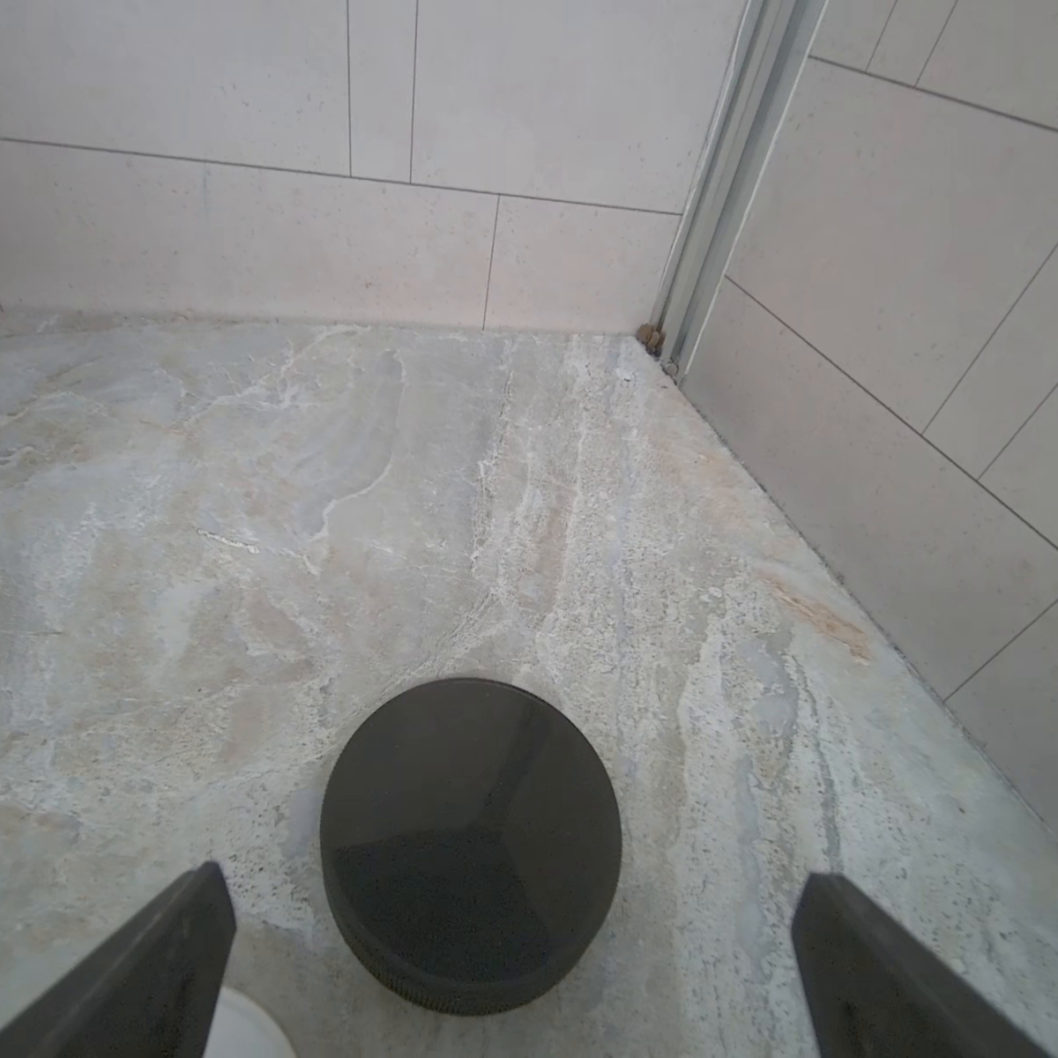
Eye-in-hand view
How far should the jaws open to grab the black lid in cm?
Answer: 8.4 cm
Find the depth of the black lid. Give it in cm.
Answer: 16.8 cm
